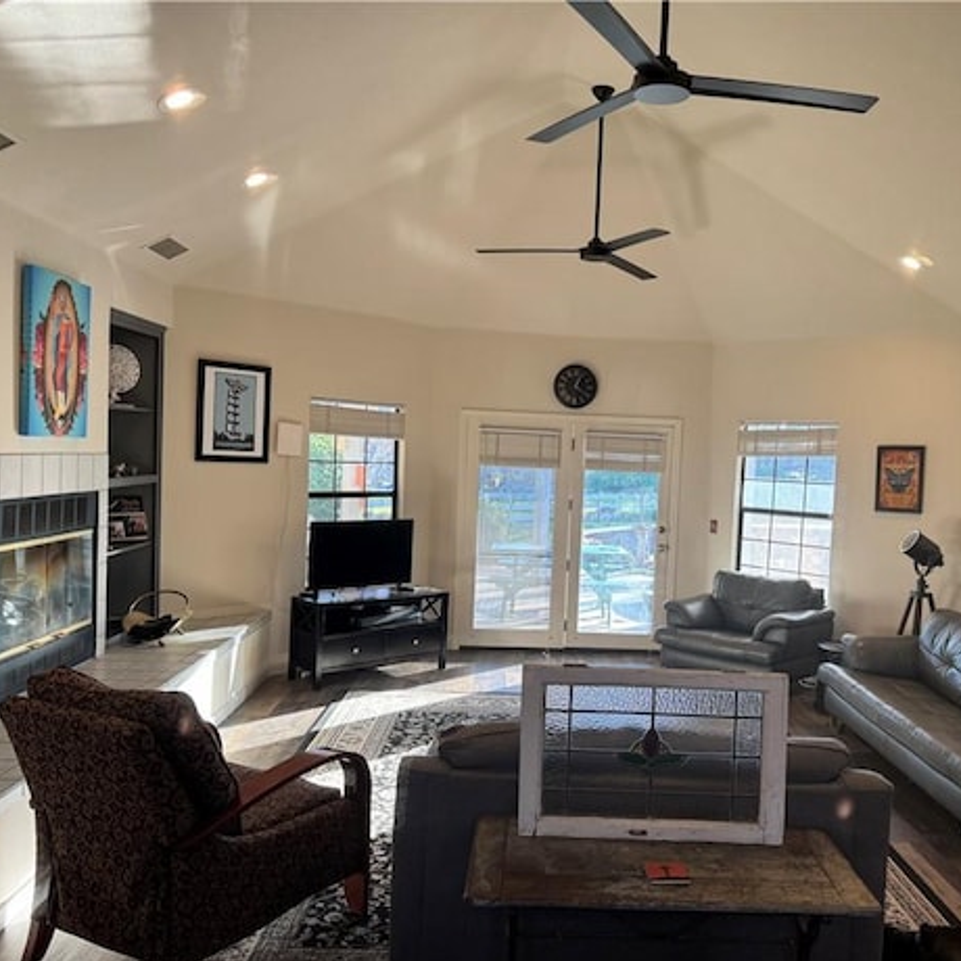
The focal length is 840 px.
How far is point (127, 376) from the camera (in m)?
5.035
